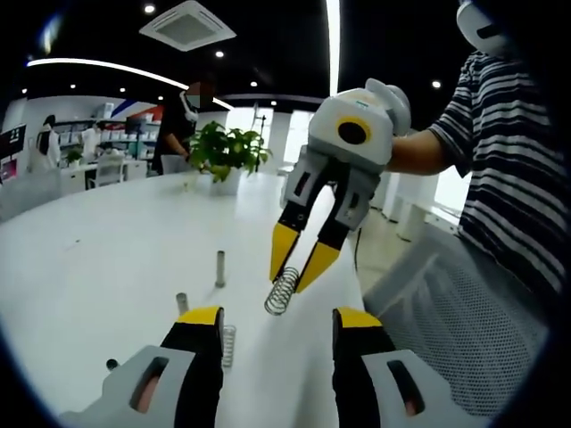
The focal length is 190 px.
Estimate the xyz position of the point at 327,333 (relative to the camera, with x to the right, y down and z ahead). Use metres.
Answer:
(0.059, 0.145, 0.206)

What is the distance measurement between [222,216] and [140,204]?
32.2 cm

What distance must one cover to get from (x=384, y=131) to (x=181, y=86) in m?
5.069

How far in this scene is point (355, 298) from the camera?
11.07 inches

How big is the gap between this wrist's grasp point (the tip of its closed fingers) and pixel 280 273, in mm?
41

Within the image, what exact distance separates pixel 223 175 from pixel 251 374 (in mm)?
734

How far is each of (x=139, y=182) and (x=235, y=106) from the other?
5129mm

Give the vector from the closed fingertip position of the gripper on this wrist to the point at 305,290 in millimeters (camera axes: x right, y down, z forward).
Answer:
(34, 53, 173)

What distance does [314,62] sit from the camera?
2621 millimetres

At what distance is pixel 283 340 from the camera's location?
19.0 centimetres

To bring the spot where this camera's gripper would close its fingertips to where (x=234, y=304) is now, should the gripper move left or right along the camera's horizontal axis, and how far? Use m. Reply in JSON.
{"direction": "left", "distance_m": 0.069}

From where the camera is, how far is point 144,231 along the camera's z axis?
36.4 cm

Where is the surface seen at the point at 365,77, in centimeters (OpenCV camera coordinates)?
(157.4, -271.4, 253.7)

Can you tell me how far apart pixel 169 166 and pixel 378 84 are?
4.786 ft

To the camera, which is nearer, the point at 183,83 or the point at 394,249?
the point at 394,249

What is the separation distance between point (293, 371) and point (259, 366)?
3.6cm

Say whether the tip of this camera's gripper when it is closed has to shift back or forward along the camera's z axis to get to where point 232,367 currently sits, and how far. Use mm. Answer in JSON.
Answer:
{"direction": "forward", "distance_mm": 27}

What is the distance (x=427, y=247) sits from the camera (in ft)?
0.723

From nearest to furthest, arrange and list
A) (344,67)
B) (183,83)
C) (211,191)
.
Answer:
(211,191) < (344,67) < (183,83)

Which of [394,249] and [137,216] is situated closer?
[137,216]

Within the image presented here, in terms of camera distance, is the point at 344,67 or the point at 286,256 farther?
the point at 344,67

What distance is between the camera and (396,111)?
0.113 m

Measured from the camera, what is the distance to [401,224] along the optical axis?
10.494 feet

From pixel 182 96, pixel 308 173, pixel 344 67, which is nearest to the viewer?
pixel 308 173

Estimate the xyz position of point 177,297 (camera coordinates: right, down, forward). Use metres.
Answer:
(-0.102, 0.074, 0.152)

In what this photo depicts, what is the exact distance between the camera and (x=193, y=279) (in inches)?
10.30

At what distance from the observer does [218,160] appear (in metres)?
0.757
